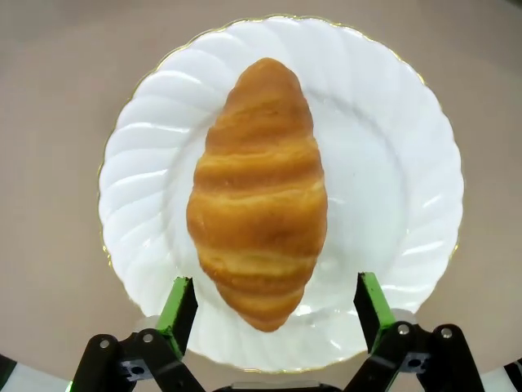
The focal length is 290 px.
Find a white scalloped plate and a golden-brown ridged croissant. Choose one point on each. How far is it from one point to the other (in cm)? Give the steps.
White scalloped plate: pixel (391, 163), depth ≈ 15.3 cm
Golden-brown ridged croissant: pixel (259, 188), depth ≈ 12.5 cm
Offset across the image ≈ 7.5 cm
Depth offset = 15.3 − 12.5 = 2.8 cm
Total distance = √(offset across the image² + depth offset²) = √(7.5² + 2.8²) = 8.0 cm
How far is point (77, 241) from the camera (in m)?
0.179
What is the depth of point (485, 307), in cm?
19.9
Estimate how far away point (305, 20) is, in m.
0.129
